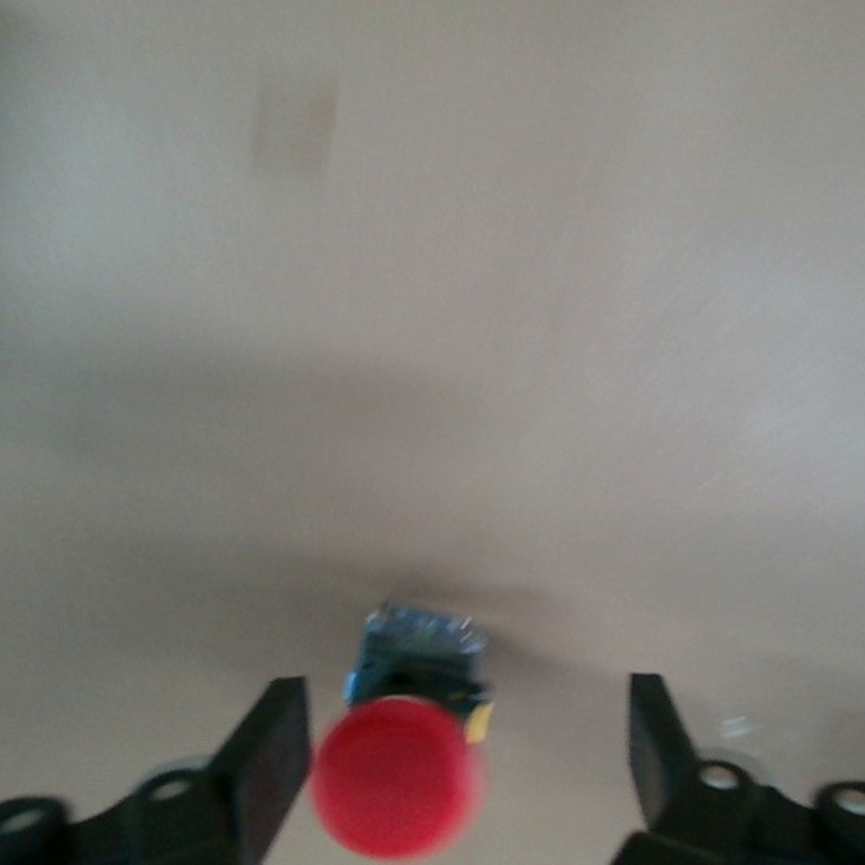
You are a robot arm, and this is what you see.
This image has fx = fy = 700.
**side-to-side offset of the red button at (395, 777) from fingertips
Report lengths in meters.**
0.015m to the left.

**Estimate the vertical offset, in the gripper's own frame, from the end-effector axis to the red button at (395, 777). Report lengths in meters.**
0.009m down.

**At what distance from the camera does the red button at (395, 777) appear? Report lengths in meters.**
Approx. 0.150m.

